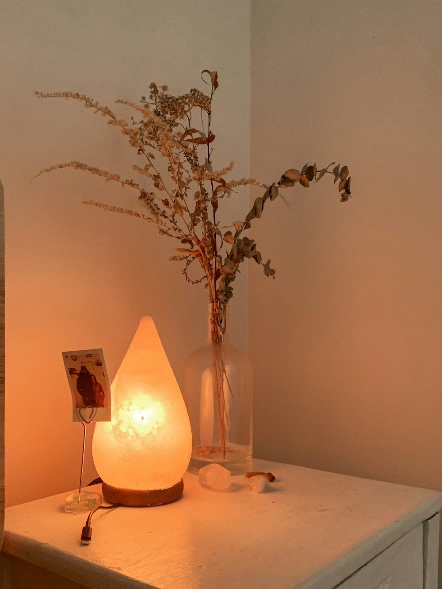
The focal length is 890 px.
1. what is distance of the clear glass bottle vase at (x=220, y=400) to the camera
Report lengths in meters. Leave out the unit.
1.216
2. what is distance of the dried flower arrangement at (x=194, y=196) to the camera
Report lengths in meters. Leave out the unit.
1.182
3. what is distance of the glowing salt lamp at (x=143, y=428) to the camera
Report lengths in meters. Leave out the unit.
1.073
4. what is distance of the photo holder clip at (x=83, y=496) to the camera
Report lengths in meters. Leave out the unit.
1.080
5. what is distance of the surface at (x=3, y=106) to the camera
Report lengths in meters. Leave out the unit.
1.146
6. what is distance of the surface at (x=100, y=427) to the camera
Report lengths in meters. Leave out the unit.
1.092
